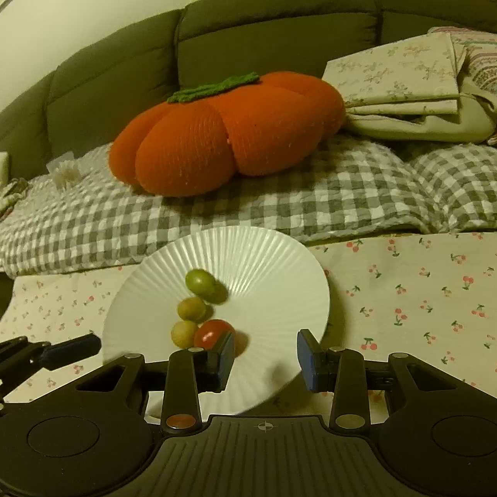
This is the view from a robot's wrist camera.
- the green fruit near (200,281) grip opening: 33 millimeters
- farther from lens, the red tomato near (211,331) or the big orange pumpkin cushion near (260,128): the big orange pumpkin cushion
